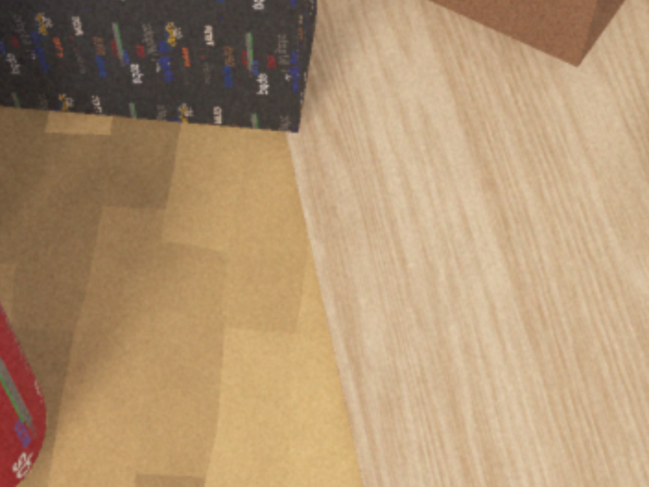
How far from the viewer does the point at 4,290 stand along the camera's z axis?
52.2 cm

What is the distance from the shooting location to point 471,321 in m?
0.52

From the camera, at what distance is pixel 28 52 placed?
528mm

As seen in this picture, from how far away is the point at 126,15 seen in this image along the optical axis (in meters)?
0.50

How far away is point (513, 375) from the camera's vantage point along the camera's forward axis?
0.50 m

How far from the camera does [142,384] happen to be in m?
0.50

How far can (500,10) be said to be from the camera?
1.885 feet
